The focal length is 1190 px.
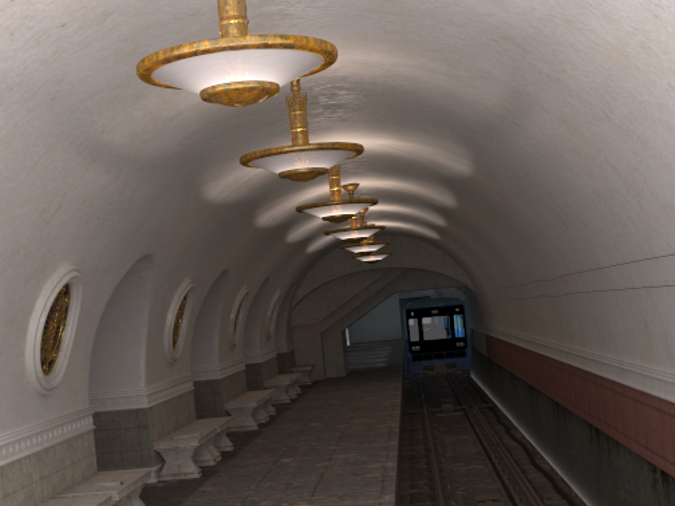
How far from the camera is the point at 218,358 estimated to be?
69.7ft

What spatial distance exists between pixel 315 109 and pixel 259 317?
1552 centimetres

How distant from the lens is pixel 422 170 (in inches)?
652

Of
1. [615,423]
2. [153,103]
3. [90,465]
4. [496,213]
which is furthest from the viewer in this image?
[496,213]

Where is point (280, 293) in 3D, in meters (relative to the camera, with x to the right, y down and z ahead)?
(-1.38, 0.99, 28.78)

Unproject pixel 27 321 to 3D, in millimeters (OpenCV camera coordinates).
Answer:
(-2699, 598, 10202)

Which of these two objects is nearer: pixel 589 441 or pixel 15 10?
pixel 15 10

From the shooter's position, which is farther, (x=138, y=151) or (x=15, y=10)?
(x=138, y=151)

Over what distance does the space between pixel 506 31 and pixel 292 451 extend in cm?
1072

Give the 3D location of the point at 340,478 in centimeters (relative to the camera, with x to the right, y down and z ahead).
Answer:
(4, 268, 1401)

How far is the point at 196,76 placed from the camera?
5.77 m

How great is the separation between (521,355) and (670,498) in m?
12.5

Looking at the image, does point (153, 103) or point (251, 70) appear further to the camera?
point (153, 103)

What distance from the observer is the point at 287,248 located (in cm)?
2510

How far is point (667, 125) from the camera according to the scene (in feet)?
23.0

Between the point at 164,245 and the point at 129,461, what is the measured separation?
299 cm

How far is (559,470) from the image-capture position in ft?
64.4

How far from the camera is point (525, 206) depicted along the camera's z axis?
14.1 meters

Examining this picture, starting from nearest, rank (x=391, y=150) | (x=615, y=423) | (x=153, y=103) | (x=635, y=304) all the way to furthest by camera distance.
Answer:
(x=153, y=103)
(x=635, y=304)
(x=615, y=423)
(x=391, y=150)

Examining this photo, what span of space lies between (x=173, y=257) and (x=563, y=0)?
9.47m

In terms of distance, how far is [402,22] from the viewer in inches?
322

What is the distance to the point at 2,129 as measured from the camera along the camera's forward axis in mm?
7564

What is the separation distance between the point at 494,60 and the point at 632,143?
45.2 inches
